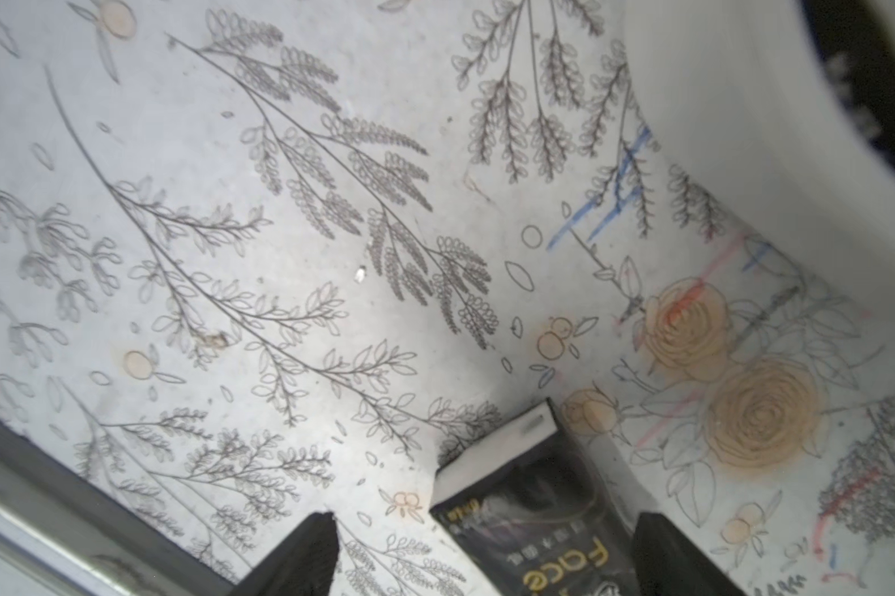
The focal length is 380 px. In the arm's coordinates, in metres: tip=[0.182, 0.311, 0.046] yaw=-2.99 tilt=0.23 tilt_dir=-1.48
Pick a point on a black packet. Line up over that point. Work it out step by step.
Black packet: at (540, 530)
Spot straight below the gripper: (486, 496)
Error right in the image ≈ 0.016 m
Error up in the image ≈ -0.009 m
Image right, in the arm's axes = (cos(yaw), sin(yaw)) = (cos(-2.99), sin(-2.99)) = (-0.989, -0.151)
Image up, in the arm's axes = (-sin(yaw), cos(yaw)) = (0.151, -0.989)
Move = error right · image right + error up · image up = 0.016 · (-0.989, -0.151) + (-0.009) · (0.151, -0.989) = (-0.017, 0.006) m
Goal = tip + move = (0.182, 0.311) + (-0.017, 0.006) = (0.165, 0.317) m
Length of the move = √((-0.017)² + 0.006²) = 0.018 m
Lined up before moving (within 0.02 m)? 0.018 < 0.02, so yes
